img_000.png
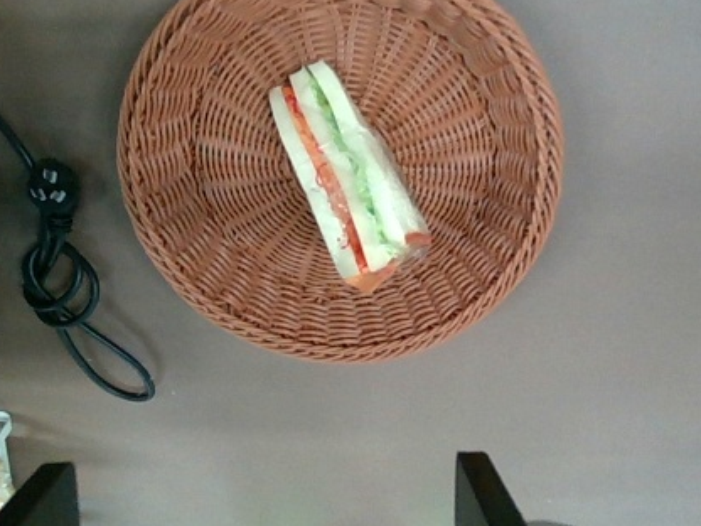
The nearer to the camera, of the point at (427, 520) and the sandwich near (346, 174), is the sandwich near (346, 174).
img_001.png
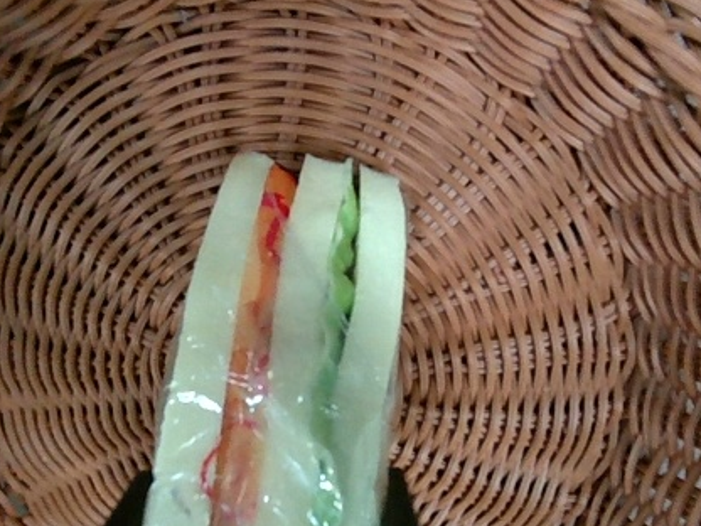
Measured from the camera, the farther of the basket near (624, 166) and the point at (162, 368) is the point at (162, 368).
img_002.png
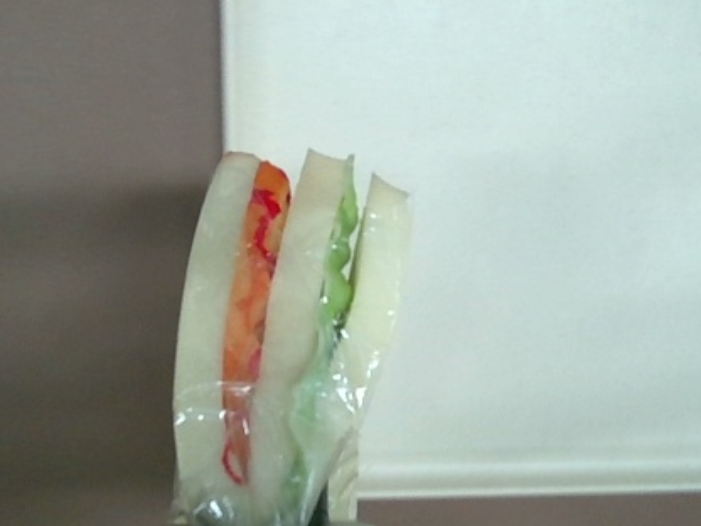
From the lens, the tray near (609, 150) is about 30.1 centimeters away.
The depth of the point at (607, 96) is 29.5 centimeters.
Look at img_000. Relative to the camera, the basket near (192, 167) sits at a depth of 48.0 centimeters.
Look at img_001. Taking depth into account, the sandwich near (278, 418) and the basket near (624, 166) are 10.6 centimeters apart.
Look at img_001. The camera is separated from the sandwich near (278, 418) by 13.8 centimeters.
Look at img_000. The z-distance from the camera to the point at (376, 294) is 52.4 centimeters.
